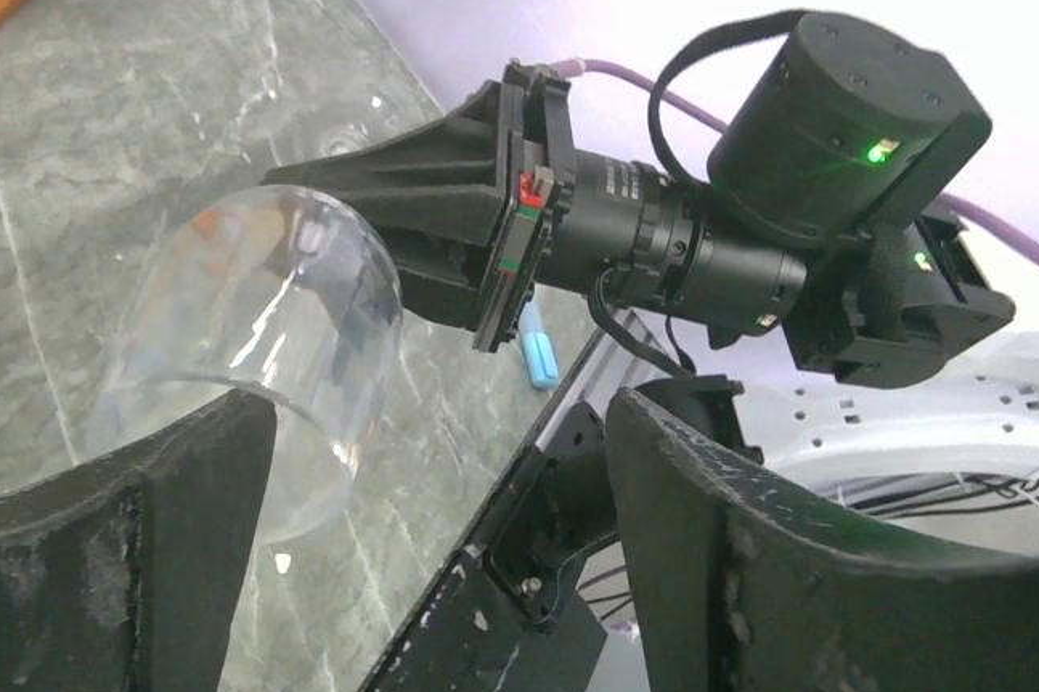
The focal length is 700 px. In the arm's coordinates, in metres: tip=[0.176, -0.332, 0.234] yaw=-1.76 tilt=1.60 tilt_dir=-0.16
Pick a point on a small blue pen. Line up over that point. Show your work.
Small blue pen: at (537, 350)
Going straight down, the gripper lands at: (86, 633)
Offset right in the picture ≈ 0.255 m
Offset up in the picture ≈ 0.270 m
Picture right, in the arm's axes = (cos(yaw), sin(yaw)) = (cos(-1.76), sin(-1.76)) = (-0.188, -0.982)
Picture up, in the arm's axes = (-sin(yaw), cos(yaw)) = (0.982, -0.188)
Move = offset right × picture right + offset up × picture up = 0.255 × (-0.188, -0.982) + 0.270 × (0.982, -0.188) = (0.217, -0.301) m
Goal = tip + move = (0.176, -0.332) + (0.217, -0.301) = (0.393, -0.633) m
Length of the move = √(0.217² + (-0.301)²) = 0.371 m
Lined up already (within 0.02 m)? 0.371 ≥ 0.02, so no
